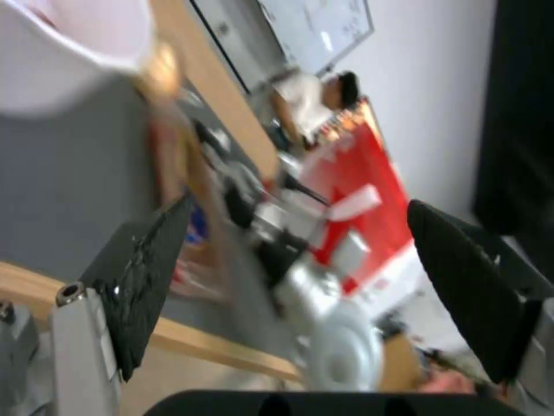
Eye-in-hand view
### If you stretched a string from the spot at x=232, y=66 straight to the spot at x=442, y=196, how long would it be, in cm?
~403.0 cm

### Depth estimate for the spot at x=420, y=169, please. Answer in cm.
~461.2 cm

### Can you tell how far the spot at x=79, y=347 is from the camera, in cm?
~6.3 cm

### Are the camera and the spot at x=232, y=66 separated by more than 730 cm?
Nope

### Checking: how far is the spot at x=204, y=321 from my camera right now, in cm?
~32.9 cm

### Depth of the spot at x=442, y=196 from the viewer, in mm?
~5049 mm

